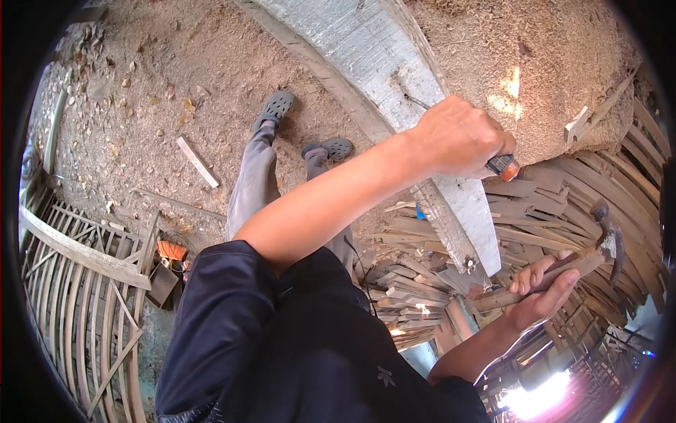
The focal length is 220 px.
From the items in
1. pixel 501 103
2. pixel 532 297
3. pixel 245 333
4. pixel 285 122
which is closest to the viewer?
pixel 245 333

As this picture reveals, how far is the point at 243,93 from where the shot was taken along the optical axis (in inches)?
33.00

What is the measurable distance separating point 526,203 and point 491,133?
5.598 ft

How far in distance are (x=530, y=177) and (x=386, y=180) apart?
5.090 feet

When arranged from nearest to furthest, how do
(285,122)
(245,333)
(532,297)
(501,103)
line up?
(245,333), (532,297), (501,103), (285,122)

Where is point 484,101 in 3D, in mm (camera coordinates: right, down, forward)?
(381, -301, 449)

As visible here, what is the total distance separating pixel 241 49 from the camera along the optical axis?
0.670 m

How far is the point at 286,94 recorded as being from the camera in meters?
0.882

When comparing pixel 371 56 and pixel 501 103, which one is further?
pixel 501 103

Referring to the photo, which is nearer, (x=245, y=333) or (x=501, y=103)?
(x=245, y=333)

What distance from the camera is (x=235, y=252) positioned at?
20.2cm

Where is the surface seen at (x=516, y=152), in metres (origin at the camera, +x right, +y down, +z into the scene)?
(0.661, -0.228, 0.625)

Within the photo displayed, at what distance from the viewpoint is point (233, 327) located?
150 millimetres

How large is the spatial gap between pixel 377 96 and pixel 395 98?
2.6cm

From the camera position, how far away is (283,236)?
21.6 centimetres

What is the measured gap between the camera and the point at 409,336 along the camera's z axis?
3274 mm

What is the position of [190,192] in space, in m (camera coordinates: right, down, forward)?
(-0.980, -0.118, 1.107)

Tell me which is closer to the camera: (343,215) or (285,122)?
(343,215)

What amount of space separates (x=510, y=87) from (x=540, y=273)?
0.492 meters

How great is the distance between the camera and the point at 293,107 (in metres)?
0.986

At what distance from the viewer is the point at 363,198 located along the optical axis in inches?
8.91

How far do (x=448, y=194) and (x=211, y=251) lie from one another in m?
0.424

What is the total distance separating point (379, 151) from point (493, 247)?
758 mm
